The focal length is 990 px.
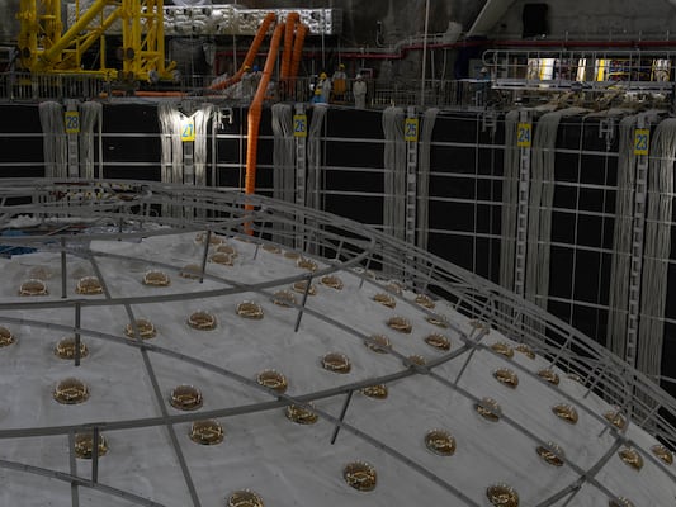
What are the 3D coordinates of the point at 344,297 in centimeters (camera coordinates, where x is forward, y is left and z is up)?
(1206, -8, -53)

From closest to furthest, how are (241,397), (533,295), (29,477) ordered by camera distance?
(29,477) < (241,397) < (533,295)

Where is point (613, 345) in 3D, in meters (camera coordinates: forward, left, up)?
(26.12, -7.27, -2.43)

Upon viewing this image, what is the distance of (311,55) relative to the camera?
122ft

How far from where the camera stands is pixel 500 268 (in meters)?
27.9

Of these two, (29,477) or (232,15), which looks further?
(232,15)

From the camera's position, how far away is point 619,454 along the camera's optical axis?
419 inches

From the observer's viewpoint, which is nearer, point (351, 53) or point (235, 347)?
point (235, 347)

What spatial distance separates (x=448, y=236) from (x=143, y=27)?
52.8 feet

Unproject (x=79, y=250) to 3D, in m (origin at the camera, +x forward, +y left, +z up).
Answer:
(9.07, 2.38, 0.03)

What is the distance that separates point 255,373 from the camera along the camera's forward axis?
31.3 ft

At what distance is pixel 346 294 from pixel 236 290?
348cm

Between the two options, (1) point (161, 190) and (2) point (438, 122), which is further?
(2) point (438, 122)

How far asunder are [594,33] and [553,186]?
10.1m

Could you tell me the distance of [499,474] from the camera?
929 centimetres

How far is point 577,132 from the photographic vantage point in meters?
26.1

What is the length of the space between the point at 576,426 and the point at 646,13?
25838mm

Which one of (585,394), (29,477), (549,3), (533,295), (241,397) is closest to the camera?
(29,477)

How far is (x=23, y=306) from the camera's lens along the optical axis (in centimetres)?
761

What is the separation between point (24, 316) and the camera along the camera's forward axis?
32.0 ft

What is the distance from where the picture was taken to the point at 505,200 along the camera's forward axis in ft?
90.0

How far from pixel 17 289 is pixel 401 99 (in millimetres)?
24459

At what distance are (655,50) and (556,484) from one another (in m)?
27.1
